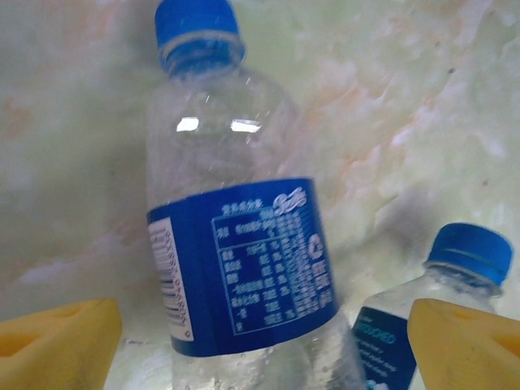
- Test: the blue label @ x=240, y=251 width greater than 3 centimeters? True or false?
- true
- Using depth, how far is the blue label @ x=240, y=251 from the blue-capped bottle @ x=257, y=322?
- roughly 2 centimeters
